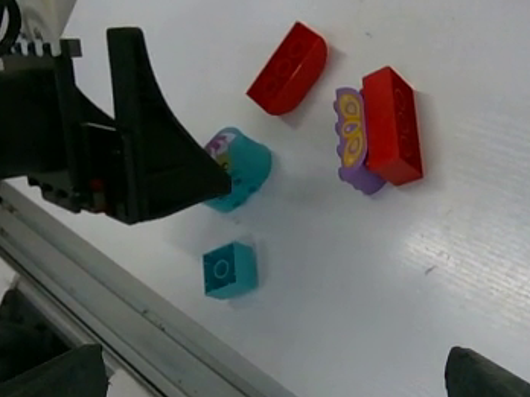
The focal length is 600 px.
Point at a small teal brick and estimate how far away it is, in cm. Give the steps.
Pixel: (230, 265)
Opposite edges: (228, 244), (231, 297)
Size in the image = √((231 − 228)² + (297 − 244)²) = 53 px
Real size ≈ 3.7 cm
Distance from the camera = focal length × real size ÷ size in the image = 600 × 3.7 ÷ 53 = 41.9 cm
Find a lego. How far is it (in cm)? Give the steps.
Pixel: (294, 67)
Opposite edges: (264, 110), (318, 34)
Size in the image = √((318 − 264)² + (110 − 34)²) = 93 px
Real size ≈ 6.3 cm
Distance from the camera = focal length × real size ÷ size in the image = 600 × 6.3 ÷ 93 = 40.6 cm
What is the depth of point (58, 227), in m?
0.61
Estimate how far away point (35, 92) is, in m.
0.30
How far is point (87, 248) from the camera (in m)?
0.57
